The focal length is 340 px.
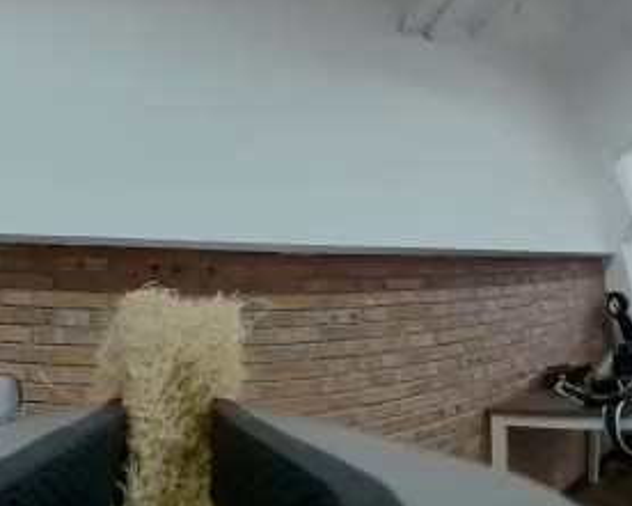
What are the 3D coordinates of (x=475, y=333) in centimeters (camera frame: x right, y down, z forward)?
(75.8, 36.7, 170.3)

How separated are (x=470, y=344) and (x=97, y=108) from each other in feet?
6.066

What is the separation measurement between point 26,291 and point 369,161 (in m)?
1.384

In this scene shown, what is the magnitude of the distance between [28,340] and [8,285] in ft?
0.648

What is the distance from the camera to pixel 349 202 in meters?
1.346

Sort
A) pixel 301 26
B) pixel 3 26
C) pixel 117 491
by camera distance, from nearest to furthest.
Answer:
1. pixel 117 491
2. pixel 3 26
3. pixel 301 26

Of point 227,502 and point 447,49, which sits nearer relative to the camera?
point 227,502

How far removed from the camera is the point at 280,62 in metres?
1.433

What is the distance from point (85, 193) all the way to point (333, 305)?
960 millimetres

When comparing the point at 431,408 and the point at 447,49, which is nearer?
the point at 431,408

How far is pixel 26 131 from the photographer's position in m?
0.807

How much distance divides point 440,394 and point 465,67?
6.477ft

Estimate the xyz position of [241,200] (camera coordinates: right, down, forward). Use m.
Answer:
(-0.237, -0.174, 1.125)

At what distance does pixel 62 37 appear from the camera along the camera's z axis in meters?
0.960

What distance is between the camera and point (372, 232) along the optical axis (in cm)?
135.5

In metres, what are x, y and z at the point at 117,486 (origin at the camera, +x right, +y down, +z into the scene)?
(-0.057, 0.080, 0.089)

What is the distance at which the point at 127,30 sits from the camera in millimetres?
1113

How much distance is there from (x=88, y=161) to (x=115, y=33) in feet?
2.149

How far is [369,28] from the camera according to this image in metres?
1.876

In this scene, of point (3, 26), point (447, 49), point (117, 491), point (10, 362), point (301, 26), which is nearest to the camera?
point (117, 491)

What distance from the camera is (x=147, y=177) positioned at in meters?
0.984

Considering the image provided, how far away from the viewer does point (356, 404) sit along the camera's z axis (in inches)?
50.51

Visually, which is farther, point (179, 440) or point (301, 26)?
point (301, 26)
